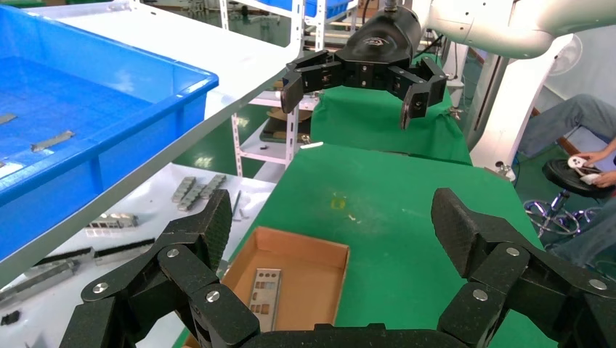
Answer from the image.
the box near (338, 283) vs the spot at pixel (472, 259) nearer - The spot at pixel (472, 259).
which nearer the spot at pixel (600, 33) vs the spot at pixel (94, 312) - The spot at pixel (94, 312).
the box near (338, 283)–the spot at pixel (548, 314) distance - 19 inches.
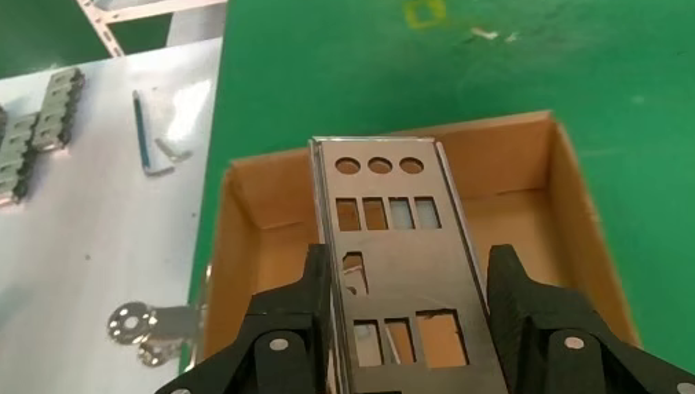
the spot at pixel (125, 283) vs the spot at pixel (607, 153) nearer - The spot at pixel (607, 153).
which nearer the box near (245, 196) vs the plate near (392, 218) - The plate.
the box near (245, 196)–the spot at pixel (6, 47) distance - 73 inches.
